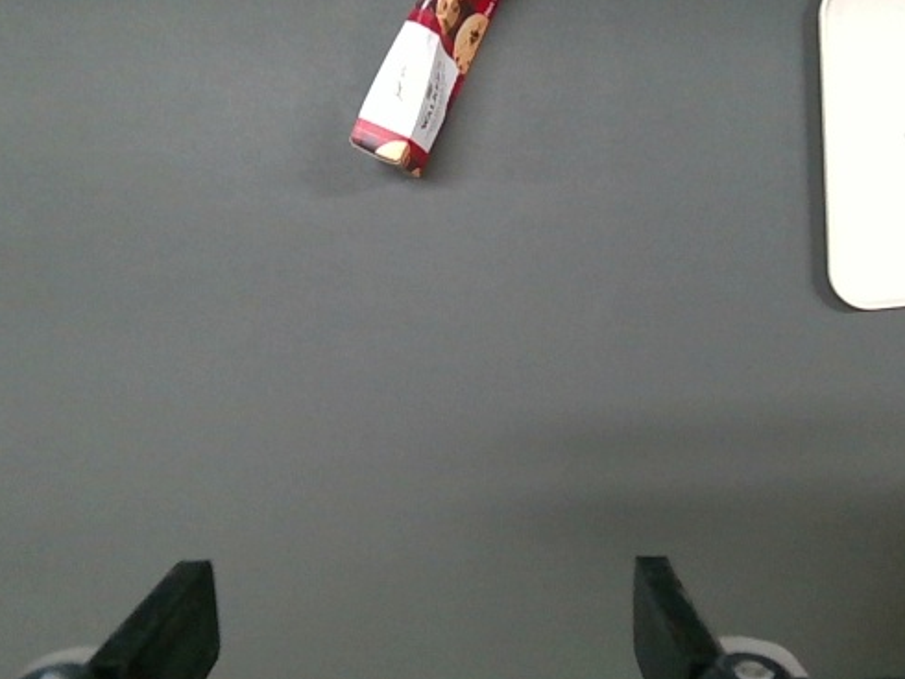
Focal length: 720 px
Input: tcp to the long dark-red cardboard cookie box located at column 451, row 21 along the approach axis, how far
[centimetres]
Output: 37.5
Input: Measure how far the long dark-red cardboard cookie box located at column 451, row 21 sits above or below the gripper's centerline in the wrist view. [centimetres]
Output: up by 21.1
